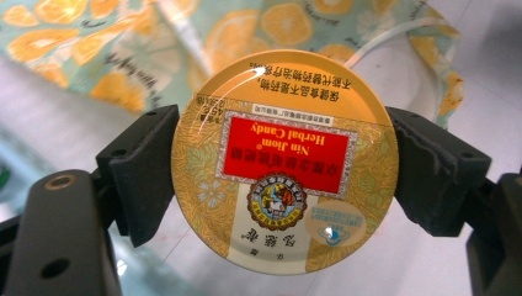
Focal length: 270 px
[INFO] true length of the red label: 3.3 cm
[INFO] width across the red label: 1.3 cm
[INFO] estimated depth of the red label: 7.6 cm
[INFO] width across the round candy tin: 6.5 cm
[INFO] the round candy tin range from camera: 7.6 cm
